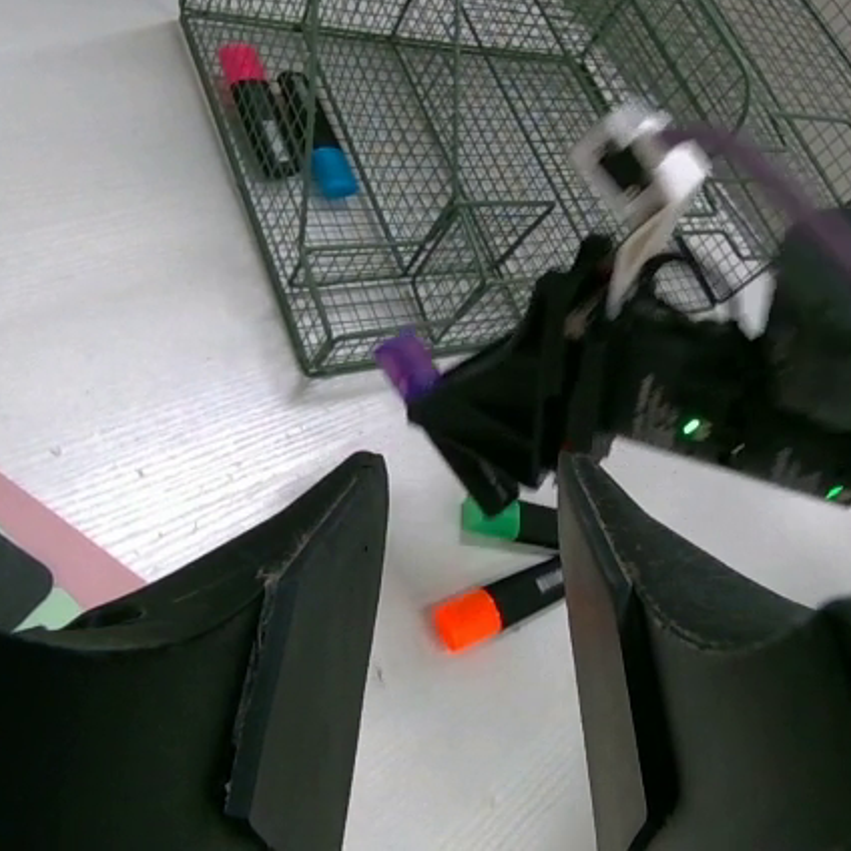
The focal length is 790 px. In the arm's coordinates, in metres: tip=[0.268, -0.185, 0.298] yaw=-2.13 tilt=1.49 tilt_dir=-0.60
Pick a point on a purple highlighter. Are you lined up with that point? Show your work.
Purple highlighter: pixel (404, 358)
Where the gripper would land if lowered vertically: (206, 727)
Error right in the image ≈ 0.051 m
Error up in the image ≈ 0.165 m
Image right, in the arm's axes = (cos(yaw), sin(yaw)) = (cos(-2.13), sin(-2.13)) = (-0.531, -0.848)
Image up, in the arm's axes = (-sin(yaw), cos(yaw)) = (0.848, -0.531)
Move = error right × image right + error up × image up = 0.051 × (-0.531, -0.848) + 0.165 × (0.848, -0.531) = (0.113, -0.131) m
New position = tip + move = (0.268, -0.185) + (0.113, -0.131) = (0.381, -0.316) m
Length of the move = √(0.113² + (-0.131)²) = 0.173 m
Lined up (within 0.02 m)? 0.173 ≥ 0.02, so no
